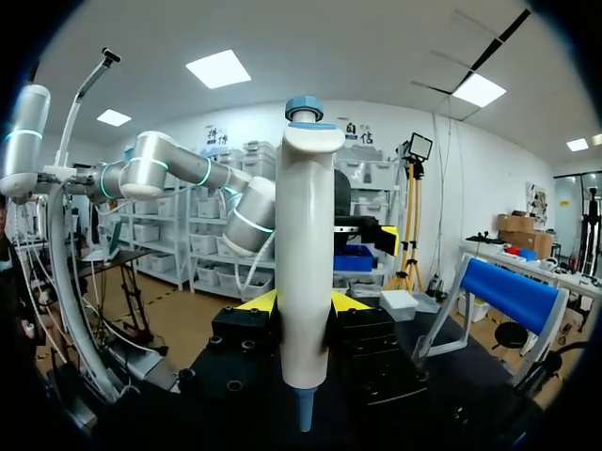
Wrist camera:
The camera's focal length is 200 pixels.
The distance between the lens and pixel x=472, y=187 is 215 centimeters.
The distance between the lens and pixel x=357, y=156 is 232 centimeters.
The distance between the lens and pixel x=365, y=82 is 184 centimeters.
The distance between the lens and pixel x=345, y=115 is 232 centimeters.
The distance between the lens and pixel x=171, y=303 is 175 centimeters.
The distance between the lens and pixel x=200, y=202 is 210 centimeters.
